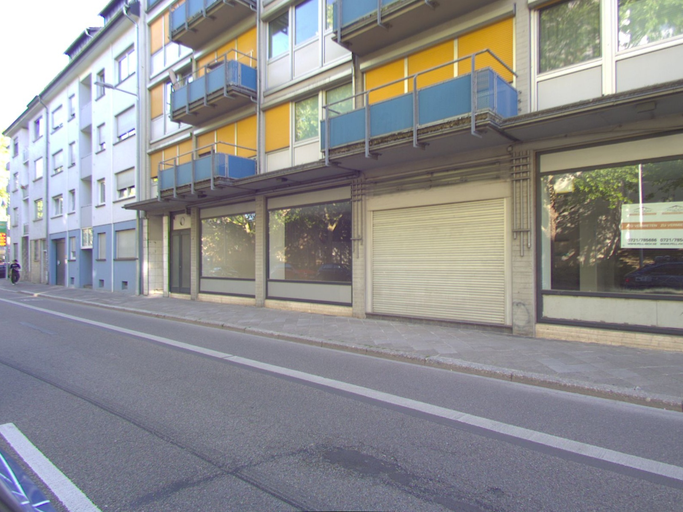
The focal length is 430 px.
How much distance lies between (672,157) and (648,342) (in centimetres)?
281

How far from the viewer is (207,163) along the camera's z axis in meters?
12.7

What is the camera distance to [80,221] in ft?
80.9

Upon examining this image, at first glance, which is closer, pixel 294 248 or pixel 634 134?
pixel 634 134

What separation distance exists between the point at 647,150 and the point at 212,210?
500 inches

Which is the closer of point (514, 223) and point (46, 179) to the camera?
point (514, 223)

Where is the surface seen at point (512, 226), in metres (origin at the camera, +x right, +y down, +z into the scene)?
(3.26, -0.55, 8.09)

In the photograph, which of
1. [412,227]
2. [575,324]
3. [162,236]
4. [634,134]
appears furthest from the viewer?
[162,236]

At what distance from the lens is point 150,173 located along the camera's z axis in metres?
18.7

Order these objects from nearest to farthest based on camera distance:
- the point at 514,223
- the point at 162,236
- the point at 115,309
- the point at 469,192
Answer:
the point at 514,223
the point at 469,192
the point at 115,309
the point at 162,236

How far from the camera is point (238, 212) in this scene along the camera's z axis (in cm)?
1415

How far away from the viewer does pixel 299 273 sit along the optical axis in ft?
64.1

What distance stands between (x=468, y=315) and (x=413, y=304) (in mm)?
1316

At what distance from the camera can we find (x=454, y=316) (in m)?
8.93

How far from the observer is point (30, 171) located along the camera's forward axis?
32.4 meters

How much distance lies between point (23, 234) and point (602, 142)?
132ft

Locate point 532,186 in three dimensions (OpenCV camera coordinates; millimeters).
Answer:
(3509, -1245, 7767)

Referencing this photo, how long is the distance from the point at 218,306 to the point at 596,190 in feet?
39.2

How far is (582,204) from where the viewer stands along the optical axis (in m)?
11.9

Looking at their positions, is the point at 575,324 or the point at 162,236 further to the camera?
the point at 162,236

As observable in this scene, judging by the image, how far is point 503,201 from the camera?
8272mm

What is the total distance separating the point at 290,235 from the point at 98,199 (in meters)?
11.5

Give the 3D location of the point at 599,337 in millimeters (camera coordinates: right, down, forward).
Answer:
(4326, 1324, 7103)
